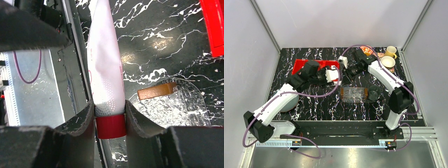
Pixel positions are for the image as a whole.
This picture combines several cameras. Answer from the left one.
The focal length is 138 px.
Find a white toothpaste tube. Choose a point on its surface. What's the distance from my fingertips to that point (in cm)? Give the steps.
Where the fingertips would meet: at (111, 103), depth ≈ 14.9 cm
White toothpaste tube: at (105, 63), depth ≈ 12.6 cm
Forward = object depth − fingertip depth = 12.6 − 14.9 = -2.3 cm
Right of the fingertips ≈ -0.6 cm
Down from the fingertips ≈ -4.0 cm
Distance = √(forward² + right² + down²) = √((-2.3)² + (-0.6)² + (-4.0)²) = 4.7 cm
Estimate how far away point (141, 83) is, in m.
0.332
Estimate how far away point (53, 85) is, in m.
0.504
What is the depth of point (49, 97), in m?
0.521
